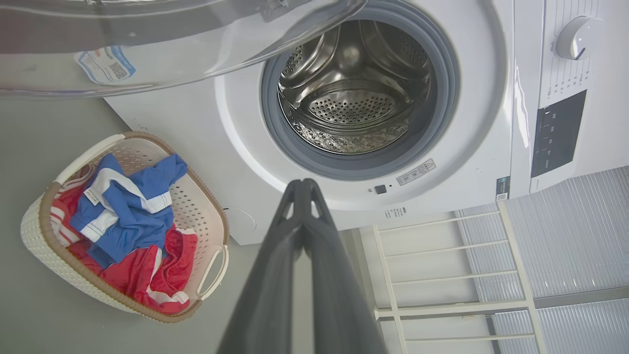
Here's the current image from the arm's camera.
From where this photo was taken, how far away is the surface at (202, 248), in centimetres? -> 52.8 cm
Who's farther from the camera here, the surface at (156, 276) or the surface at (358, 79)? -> the surface at (358, 79)
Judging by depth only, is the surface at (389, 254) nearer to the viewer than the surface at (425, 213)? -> no
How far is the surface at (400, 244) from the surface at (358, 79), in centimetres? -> 163.0 cm
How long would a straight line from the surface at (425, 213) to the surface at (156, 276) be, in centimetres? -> 54.9 cm
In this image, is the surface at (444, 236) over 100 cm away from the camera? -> yes
